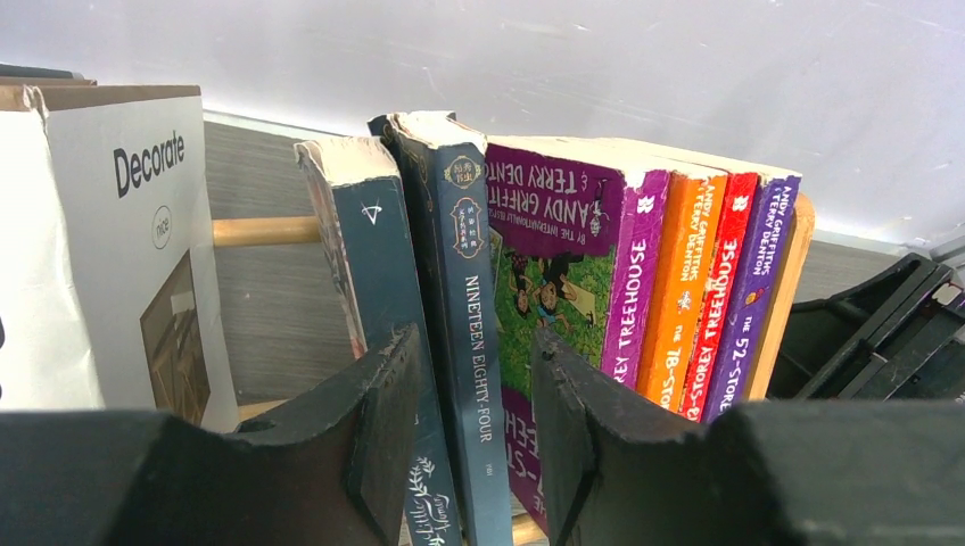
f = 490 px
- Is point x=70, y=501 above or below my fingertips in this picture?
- below
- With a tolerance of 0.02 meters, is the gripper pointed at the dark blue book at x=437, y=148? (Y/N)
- N
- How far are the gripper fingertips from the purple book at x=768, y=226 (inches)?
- roughly 5.6 inches
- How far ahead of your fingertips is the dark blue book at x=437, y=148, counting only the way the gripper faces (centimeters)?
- roughly 3.5 centimeters
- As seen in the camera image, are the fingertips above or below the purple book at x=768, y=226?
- below
